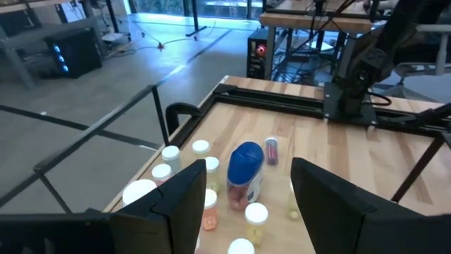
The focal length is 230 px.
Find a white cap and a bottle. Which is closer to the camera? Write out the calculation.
White cap: at (256, 212), depth ≈ 26.6 cm
Bottle: at (171, 152), depth ≈ 35.3 cm
Comparison: 26.6 < 35.3
Answer: white cap
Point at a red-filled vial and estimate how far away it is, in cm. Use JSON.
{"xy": [271, 141], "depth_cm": 49.9}
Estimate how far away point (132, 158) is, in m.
1.676
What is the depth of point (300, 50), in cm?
291.2
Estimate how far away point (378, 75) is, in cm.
48.3
